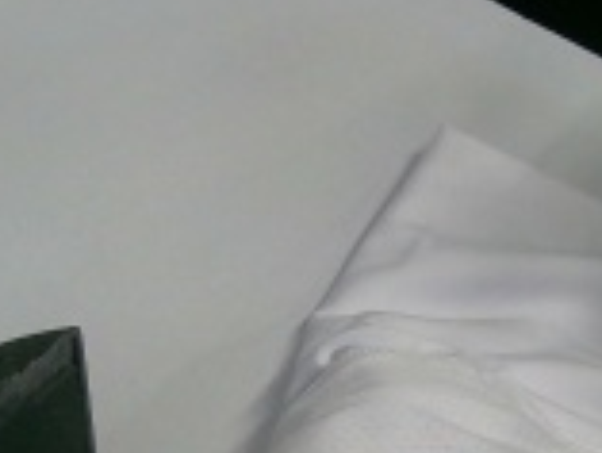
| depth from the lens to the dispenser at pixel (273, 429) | not in view |
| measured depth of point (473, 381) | 17 centimeters |
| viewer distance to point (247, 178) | 27 centimeters |
